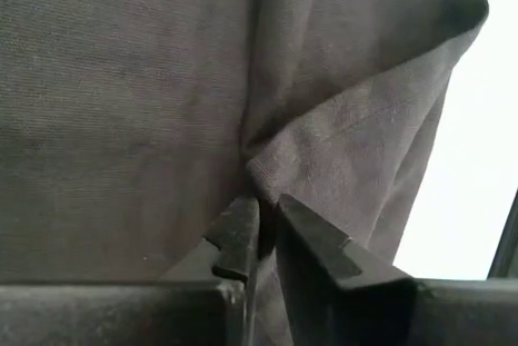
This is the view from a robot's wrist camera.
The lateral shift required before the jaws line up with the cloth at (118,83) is 0.041 m left.
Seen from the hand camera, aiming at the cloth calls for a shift up.
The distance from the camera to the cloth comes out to 0.097 m.
